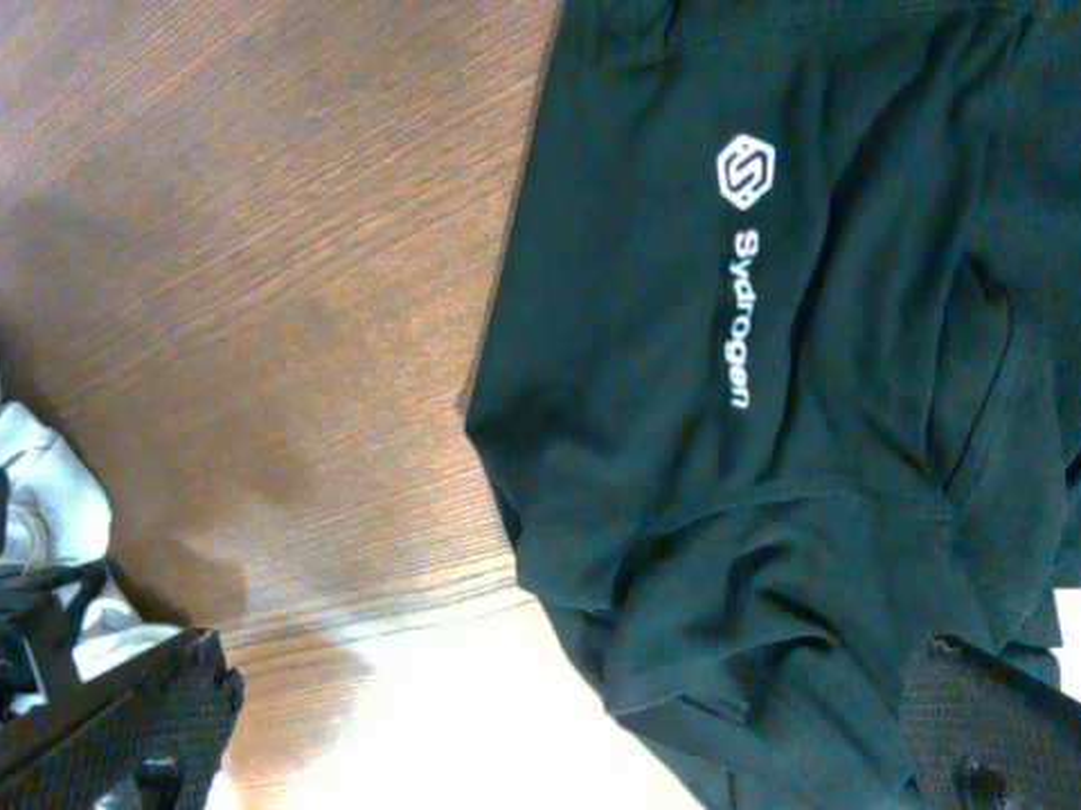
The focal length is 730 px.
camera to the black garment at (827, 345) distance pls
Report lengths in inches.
9.4 inches.

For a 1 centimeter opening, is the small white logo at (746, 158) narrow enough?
No.

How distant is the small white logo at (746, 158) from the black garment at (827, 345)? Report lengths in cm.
6.9 centimeters.

